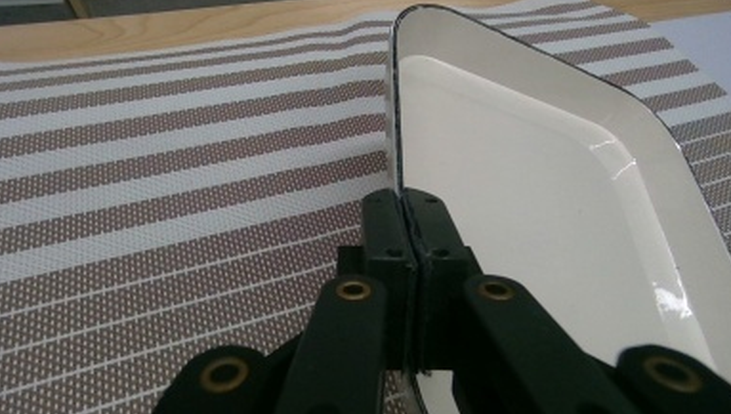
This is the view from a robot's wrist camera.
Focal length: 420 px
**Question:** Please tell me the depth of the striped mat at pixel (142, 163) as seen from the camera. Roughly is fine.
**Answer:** Approx. 7 in.

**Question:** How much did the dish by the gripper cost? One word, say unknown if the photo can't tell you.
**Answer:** Unknown

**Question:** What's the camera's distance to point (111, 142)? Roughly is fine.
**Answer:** Approx. 7 in.

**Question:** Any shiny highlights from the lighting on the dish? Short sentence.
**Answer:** Yes, there are bright reflections on the dish's inner edge.

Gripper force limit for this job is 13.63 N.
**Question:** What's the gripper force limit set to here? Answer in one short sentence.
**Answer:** The gripper force limit is 13.63 N.

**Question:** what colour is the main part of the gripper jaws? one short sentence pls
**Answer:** The gripper jaws are black.

